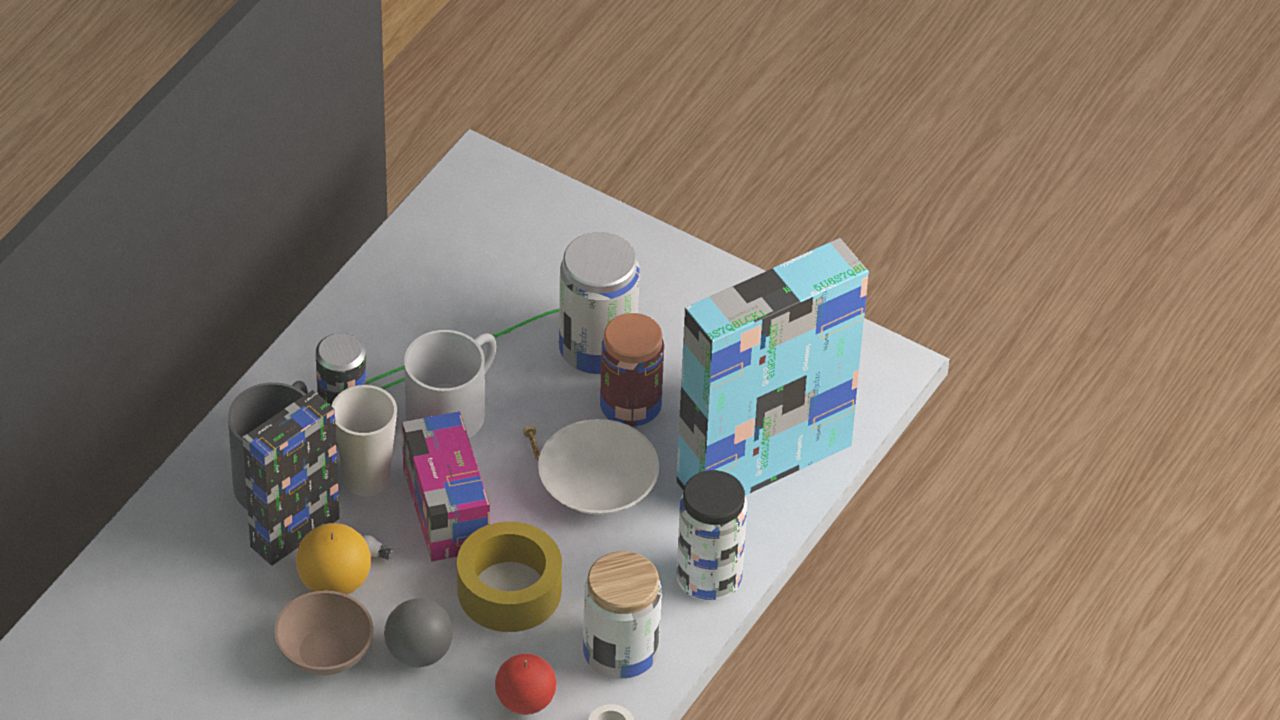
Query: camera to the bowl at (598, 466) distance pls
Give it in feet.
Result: 15.5
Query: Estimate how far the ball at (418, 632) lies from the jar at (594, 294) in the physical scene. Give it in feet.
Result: 1.5
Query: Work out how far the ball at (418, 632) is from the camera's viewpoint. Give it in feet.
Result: 14.8
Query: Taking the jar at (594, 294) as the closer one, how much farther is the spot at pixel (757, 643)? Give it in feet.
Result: 2.6
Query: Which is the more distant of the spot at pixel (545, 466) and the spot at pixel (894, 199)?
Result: spot at pixel (894, 199)
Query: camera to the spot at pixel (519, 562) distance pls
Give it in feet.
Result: 15.2
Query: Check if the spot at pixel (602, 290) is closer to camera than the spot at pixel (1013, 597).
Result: yes
